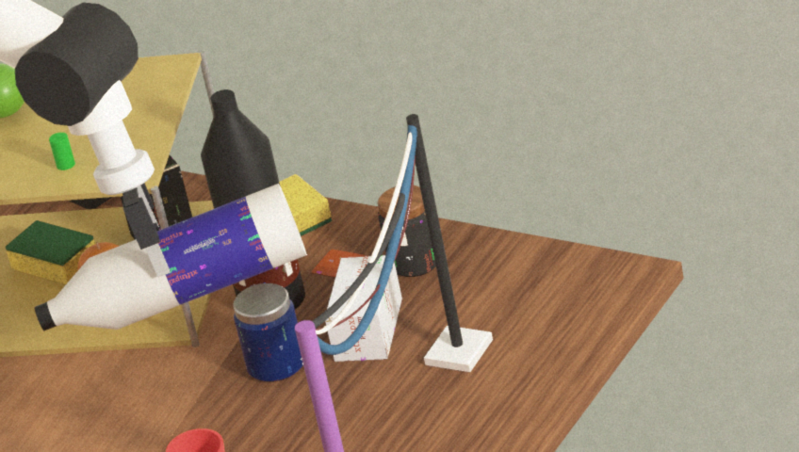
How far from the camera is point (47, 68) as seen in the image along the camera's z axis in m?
3.087

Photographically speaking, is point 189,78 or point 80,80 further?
point 189,78

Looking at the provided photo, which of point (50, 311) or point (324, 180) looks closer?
point (50, 311)

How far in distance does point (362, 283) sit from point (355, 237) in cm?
50.8

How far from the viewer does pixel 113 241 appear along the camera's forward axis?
3.811 meters

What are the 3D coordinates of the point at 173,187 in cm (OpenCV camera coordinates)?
(-29.7, -5.0, 372.7)

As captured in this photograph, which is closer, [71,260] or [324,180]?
[71,260]

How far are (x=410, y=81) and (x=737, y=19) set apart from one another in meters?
0.617

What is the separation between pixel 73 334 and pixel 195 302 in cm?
16.1

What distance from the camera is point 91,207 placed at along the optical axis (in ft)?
12.779

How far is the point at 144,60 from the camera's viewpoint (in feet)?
12.218

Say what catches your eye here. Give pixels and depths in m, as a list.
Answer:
- bottle (189,260): 3.198 m
- box (383,319): 3.488 m

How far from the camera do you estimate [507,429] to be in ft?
10.976

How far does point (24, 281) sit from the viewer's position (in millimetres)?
3769

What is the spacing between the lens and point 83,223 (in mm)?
3861

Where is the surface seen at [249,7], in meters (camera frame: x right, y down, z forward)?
(-0.297, -0.434, 5.610)

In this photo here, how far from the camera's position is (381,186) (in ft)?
16.379

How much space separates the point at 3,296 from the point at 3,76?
309 mm
